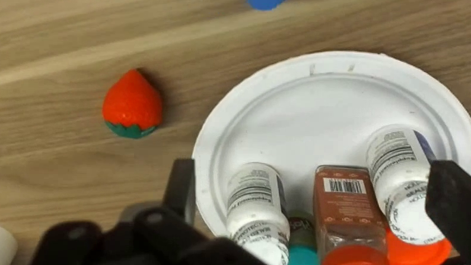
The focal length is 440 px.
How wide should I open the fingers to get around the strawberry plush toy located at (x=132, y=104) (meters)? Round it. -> 0.04
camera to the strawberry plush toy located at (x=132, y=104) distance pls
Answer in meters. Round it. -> 0.30
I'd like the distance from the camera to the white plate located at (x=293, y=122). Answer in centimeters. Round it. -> 34
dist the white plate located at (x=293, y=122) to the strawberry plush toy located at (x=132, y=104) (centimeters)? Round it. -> 12
